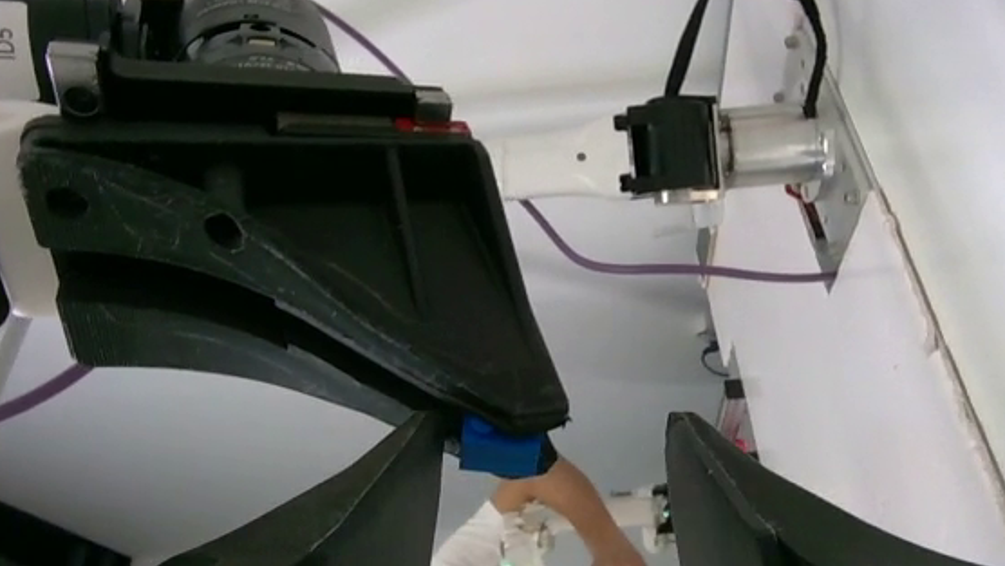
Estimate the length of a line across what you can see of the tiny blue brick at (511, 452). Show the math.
True size ≈ 2.1 cm
Edge pixels: (459, 440), (554, 463)
Size in the image = √((554 - 459)² + (463 - 440)²) = 98 px
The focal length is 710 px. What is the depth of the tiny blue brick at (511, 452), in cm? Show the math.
Depth = focal length × true size / size in the image = 710 × 2.1 / 98 = 15.2 cm
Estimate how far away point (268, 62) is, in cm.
20.0
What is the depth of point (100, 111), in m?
0.154
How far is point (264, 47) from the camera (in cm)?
20.7
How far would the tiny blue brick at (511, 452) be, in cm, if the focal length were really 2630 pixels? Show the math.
Depth = focal length × true size / size in the image = 2630 × 2.1 / 98 = 56.4 cm
